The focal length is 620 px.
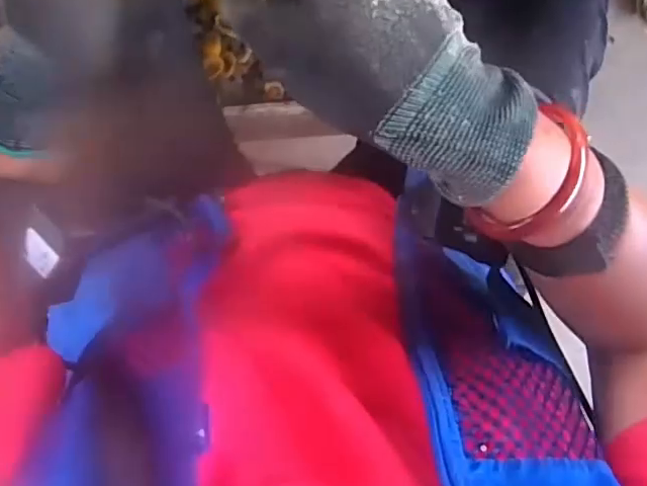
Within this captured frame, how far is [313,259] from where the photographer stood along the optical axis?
0.38 meters

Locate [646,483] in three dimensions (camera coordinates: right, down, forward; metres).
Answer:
(0.147, 0.113, 0.241)

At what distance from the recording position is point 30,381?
0.26 meters

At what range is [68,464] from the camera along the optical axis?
21.6 cm

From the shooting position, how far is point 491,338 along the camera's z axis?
12.57 inches

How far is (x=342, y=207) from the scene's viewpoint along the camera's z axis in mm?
451

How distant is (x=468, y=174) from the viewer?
0.23 m

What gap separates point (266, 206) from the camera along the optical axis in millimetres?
443

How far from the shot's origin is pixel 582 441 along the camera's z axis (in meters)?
0.26

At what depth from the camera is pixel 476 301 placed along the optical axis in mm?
356
